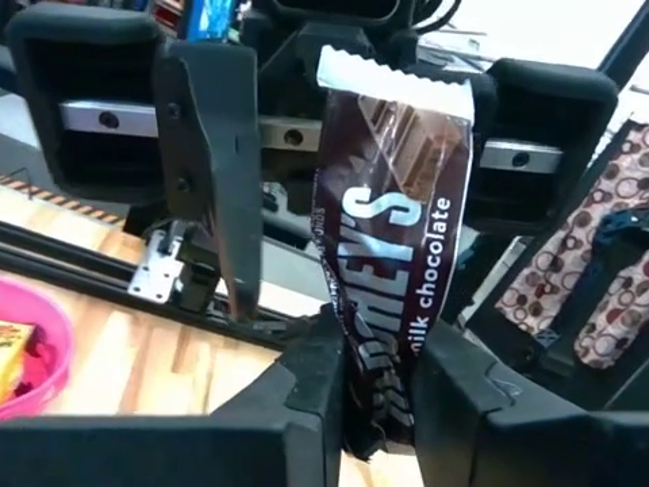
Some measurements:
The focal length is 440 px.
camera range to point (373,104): 9 cm.
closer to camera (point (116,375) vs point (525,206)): Point (525,206).
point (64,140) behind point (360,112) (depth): 6 cm.
